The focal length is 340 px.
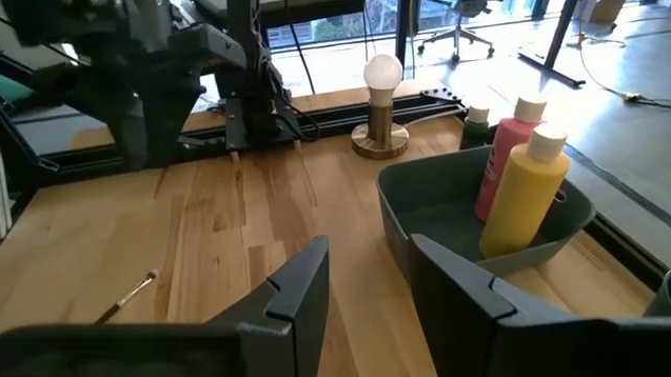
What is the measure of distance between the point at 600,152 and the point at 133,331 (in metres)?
2.443

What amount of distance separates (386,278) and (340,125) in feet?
1.043

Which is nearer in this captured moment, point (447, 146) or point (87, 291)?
point (87, 291)

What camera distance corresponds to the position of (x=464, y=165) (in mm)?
424

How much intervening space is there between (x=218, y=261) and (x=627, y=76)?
3.439m

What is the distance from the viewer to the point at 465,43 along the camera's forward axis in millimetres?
3312

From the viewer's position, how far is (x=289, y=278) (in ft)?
0.243

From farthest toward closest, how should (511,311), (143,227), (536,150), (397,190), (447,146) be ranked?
(447,146) > (143,227) > (397,190) > (536,150) > (511,311)

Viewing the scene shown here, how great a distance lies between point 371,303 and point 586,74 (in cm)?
323.5

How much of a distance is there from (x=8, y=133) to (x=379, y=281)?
547 millimetres

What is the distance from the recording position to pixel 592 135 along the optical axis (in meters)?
2.045

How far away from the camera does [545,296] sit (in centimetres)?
34.9

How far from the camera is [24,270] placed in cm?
41.3

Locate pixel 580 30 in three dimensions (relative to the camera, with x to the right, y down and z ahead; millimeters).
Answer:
(2495, -1612, 3379)

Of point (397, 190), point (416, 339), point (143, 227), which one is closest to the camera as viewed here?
point (416, 339)

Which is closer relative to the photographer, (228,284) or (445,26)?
(228,284)

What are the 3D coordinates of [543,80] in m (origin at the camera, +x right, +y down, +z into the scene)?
(1.660, -0.863, 2.672)

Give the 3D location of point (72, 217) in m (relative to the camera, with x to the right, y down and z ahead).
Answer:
(-0.371, 0.041, 0.482)

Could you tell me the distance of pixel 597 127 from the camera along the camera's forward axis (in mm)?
2102

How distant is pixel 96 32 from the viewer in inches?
9.45

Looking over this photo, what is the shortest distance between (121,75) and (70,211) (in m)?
0.329

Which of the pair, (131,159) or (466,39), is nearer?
(131,159)

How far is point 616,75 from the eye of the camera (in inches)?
104.27
